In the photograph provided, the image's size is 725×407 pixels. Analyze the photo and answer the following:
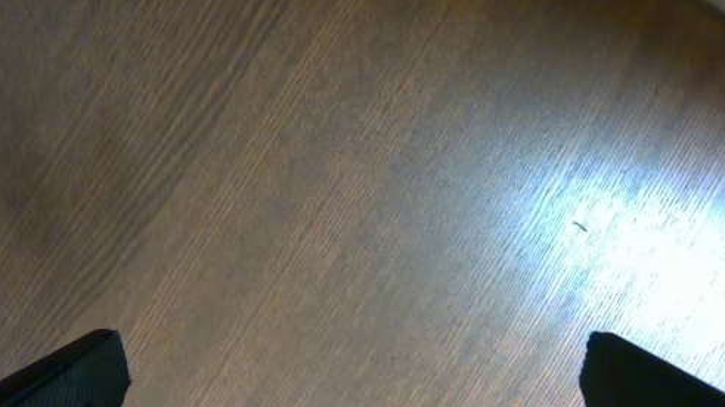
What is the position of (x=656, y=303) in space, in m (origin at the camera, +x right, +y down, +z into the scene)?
(0.185, 0.062, 0.308)

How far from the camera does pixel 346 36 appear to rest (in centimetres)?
27.1

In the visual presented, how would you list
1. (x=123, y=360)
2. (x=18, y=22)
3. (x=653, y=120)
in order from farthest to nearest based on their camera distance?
1. (x=653, y=120)
2. (x=18, y=22)
3. (x=123, y=360)

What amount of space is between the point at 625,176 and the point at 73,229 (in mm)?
328

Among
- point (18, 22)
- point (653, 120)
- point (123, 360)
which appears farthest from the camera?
point (653, 120)

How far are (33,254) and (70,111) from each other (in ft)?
0.275

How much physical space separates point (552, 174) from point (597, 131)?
3.8cm

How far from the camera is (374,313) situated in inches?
11.39

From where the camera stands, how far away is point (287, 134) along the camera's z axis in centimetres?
27.3

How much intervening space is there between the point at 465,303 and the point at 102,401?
0.773 ft

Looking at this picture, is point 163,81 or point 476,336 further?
point 476,336

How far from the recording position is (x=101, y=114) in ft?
0.857

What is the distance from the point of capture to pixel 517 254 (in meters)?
0.295

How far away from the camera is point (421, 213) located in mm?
286

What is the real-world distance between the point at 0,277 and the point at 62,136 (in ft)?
0.288

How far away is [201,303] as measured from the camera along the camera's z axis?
0.912 ft

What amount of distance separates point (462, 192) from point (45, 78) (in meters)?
0.246

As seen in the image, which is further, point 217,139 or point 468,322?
point 468,322

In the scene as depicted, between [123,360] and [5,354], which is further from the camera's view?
[5,354]

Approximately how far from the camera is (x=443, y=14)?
0.903 feet

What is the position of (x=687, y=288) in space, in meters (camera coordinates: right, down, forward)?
(0.205, 0.053, 0.309)

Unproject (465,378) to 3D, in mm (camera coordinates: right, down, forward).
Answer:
(63, 107, 300)

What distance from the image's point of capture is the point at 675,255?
30.6 centimetres
